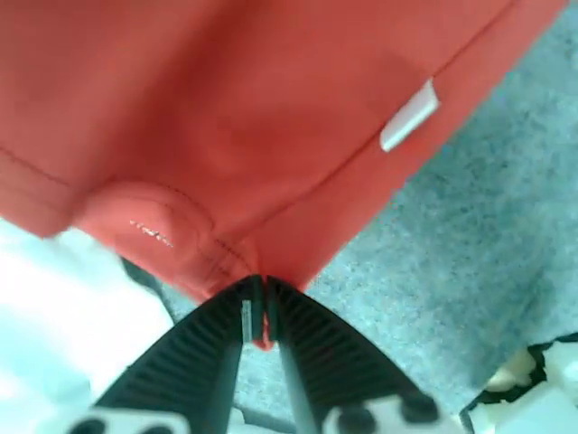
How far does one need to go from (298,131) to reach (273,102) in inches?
0.49

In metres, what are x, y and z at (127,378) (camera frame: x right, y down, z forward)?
(-0.034, 0.034, 0.087)

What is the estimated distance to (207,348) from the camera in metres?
0.10

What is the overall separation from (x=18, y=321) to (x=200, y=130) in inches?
3.60

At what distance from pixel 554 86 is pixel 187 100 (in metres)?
0.13

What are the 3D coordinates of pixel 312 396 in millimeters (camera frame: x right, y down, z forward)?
(5, 36, 84)

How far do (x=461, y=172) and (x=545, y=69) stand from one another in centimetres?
4.6

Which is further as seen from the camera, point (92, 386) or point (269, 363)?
point (269, 363)

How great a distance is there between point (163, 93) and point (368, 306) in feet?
0.42

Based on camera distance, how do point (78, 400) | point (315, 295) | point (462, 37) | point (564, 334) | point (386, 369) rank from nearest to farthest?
point (386, 369) < point (462, 37) < point (78, 400) < point (315, 295) < point (564, 334)

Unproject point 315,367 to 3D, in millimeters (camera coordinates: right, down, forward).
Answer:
(6, 34, 92)

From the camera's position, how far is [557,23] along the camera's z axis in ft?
0.46

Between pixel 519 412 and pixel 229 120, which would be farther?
pixel 519 412

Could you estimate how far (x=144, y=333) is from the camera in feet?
0.49

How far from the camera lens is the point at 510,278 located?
0.20m

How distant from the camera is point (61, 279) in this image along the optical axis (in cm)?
13.6

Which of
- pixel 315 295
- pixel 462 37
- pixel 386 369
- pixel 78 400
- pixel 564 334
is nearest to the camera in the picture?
pixel 386 369

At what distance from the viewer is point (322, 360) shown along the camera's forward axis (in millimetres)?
94

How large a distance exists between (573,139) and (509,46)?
6.0 cm

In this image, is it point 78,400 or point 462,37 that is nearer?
point 462,37

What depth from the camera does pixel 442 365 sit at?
219mm

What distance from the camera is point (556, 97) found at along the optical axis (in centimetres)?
15.5

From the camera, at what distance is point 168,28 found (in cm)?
11.5
